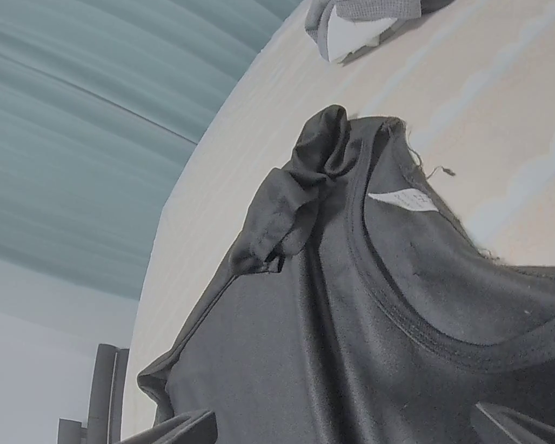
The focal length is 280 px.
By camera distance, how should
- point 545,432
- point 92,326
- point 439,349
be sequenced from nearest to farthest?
point 545,432
point 439,349
point 92,326

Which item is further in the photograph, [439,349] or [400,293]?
[400,293]

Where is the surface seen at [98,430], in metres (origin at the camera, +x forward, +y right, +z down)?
(1.537, -1.381, 1.389)

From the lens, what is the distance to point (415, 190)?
0.452ft

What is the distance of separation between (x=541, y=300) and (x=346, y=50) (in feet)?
0.979

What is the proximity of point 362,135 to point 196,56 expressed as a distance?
1.437m

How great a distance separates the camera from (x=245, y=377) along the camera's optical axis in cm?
21.3

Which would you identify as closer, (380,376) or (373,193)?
(380,376)

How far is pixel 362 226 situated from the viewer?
167mm

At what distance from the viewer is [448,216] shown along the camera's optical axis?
119 millimetres

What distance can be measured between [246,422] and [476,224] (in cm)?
21.3

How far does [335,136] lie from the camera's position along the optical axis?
8.51 inches

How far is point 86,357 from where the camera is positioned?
80.08 inches

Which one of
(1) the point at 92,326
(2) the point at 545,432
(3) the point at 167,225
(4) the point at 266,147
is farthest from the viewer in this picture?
(1) the point at 92,326

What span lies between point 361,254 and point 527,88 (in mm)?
134

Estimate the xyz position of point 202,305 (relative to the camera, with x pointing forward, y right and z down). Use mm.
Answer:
(351, -98, 104)

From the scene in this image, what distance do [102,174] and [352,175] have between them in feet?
6.111

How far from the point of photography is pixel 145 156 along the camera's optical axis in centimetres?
162.6

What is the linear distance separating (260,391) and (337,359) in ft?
0.281

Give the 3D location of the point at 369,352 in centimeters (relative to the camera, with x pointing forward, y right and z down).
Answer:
(12.4, 4.5, 6.5)

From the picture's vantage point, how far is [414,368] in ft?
0.333

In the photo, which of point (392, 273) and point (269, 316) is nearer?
point (392, 273)

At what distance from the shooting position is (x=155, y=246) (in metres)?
1.186
